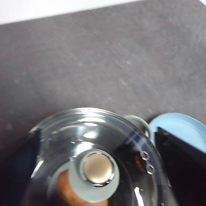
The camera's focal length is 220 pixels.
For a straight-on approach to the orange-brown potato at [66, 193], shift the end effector 0.050m left and 0.202m down.
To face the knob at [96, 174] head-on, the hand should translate 0.003m left and 0.128m down.
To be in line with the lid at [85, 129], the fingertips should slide 0.023m left.
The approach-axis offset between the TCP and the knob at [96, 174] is 0.111m.
